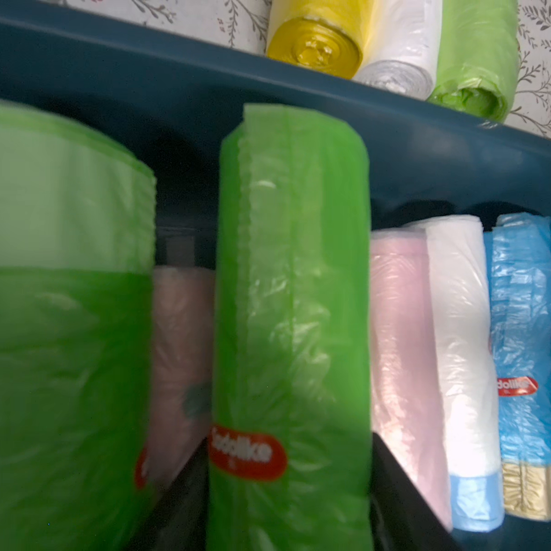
Would the test x > width / 2 evaluate to true for the dark teal storage box at pixel <159, 88>?
A. no
B. yes
Answer: A
In a depth image where larger numbers mean farther from the camera, which would have the larger value, the yellow roll at pixel <315, 29> or the green roll at pixel <303, 320>?
A. the yellow roll
B. the green roll
Answer: A
Cutting a taut straight cable from the camera to each object, which object, the green roll at pixel <303, 320> or the yellow roll at pixel <315, 29>, gets the shorter cable?
A. the green roll
B. the yellow roll
Answer: A
